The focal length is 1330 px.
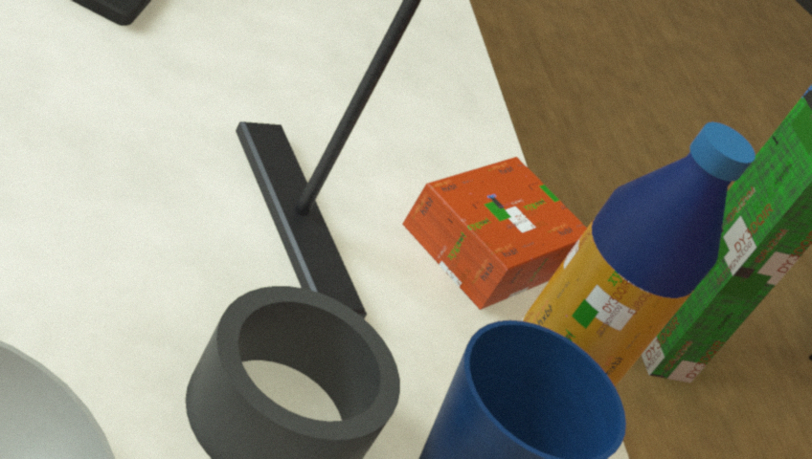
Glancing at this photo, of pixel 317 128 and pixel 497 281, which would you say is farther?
pixel 317 128

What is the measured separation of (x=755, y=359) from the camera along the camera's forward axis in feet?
8.004

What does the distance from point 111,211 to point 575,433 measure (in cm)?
28.4

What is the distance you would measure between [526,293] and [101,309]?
0.287m

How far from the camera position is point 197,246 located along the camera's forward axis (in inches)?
29.77

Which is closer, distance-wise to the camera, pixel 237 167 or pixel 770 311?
pixel 237 167

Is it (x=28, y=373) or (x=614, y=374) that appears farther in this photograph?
(x=614, y=374)

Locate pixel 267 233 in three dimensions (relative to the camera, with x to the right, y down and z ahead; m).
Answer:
(-0.082, 0.003, 0.789)

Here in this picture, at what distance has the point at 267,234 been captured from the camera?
31.05 inches

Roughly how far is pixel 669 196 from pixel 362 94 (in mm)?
179

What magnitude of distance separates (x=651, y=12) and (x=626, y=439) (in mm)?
1508

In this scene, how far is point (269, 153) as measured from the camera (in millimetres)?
825

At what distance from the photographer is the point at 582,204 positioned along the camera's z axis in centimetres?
256.3

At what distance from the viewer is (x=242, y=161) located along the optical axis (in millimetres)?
828

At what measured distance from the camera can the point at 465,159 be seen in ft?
3.071

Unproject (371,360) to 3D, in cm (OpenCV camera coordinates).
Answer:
(-1.8, 6.7, 68.5)

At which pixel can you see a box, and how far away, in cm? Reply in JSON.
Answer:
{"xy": [494, 229], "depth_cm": 82.3}

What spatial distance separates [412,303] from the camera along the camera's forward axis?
800 mm
